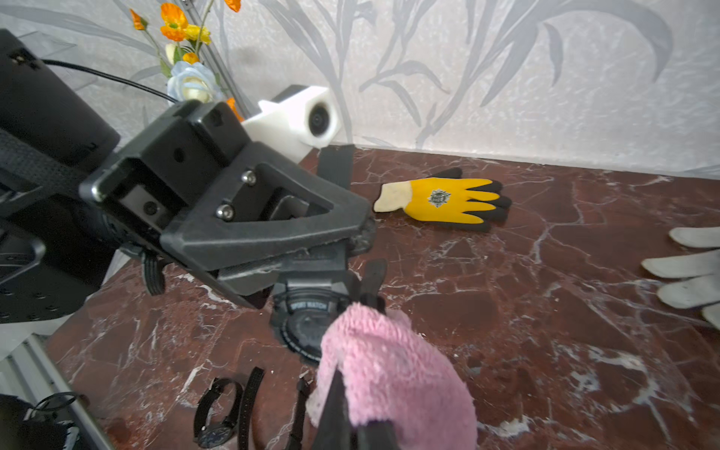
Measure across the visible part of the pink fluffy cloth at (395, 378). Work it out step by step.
Real size ≈ 5.4 cm
Edges: (321, 360), (472, 398)
Size in the image = √((472 − 321)² + (398 − 360)²) = 156 px
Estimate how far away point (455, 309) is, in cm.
37.5
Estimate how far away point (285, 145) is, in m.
0.18
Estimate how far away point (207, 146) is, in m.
0.12
